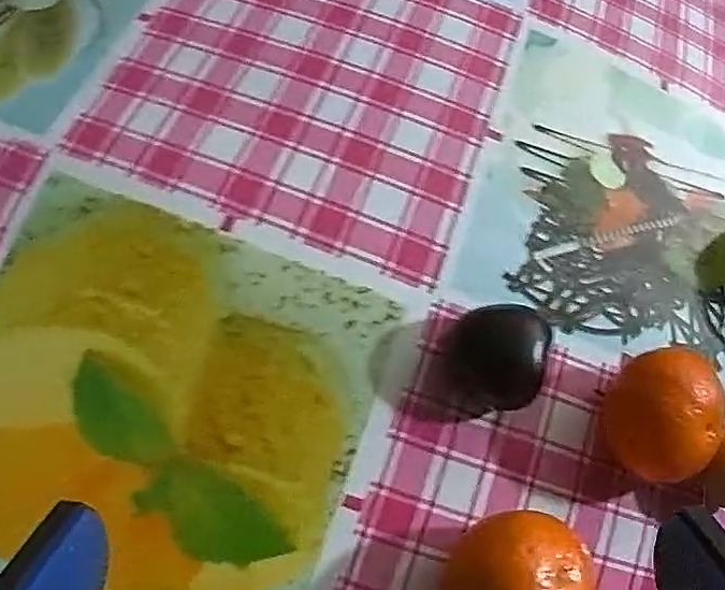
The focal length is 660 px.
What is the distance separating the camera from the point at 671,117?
223 mm

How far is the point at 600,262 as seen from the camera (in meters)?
0.20

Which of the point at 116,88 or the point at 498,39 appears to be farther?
the point at 498,39

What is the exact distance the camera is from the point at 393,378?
0.17 metres

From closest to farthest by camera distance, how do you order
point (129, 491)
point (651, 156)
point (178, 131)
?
1. point (129, 491)
2. point (178, 131)
3. point (651, 156)

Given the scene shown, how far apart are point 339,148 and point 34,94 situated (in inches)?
4.01

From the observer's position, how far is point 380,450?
164 mm

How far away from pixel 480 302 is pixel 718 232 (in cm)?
9.7

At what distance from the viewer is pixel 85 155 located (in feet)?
0.60

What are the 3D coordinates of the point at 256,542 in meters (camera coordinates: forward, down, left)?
(0.151, 0.060, 0.026)

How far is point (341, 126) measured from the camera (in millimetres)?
199

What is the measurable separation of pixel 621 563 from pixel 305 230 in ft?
0.42

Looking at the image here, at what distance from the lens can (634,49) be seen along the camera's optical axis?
9.12 inches

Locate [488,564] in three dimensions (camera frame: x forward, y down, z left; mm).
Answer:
(131, 57, -27)

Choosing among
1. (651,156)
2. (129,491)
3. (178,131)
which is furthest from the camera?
(651,156)

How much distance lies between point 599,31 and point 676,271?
10.2cm

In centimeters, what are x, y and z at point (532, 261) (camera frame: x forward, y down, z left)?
(19.1, -1.0, -5.0)

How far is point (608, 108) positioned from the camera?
0.22 metres

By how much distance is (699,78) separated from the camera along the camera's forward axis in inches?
9.17

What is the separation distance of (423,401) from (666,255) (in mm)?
97

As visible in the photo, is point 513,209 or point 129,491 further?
point 513,209

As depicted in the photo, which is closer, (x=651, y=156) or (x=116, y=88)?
(x=116, y=88)

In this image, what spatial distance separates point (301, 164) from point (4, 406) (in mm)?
108
